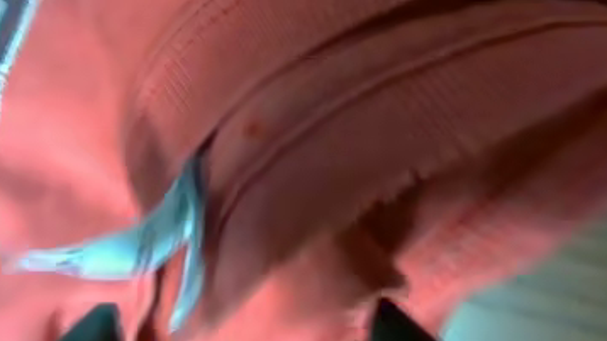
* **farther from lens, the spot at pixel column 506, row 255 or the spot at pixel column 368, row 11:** The spot at pixel column 506, row 255
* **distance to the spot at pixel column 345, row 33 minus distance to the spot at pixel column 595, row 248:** -5.3 cm
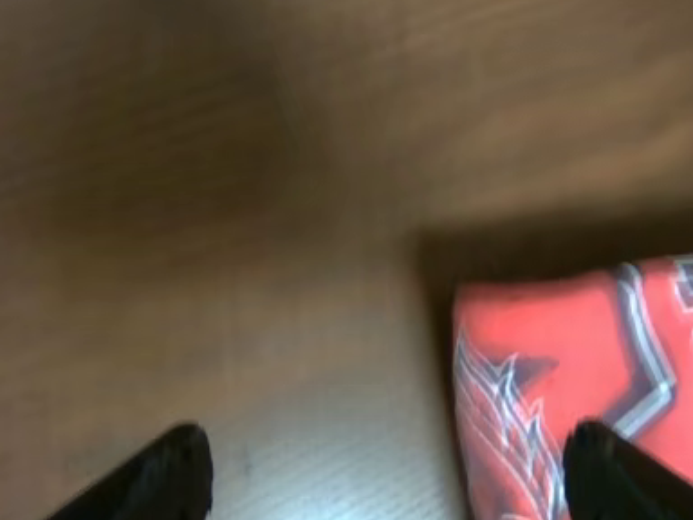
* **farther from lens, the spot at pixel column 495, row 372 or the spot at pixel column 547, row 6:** The spot at pixel column 547, row 6
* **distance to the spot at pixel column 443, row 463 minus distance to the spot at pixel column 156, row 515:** 11.8 cm
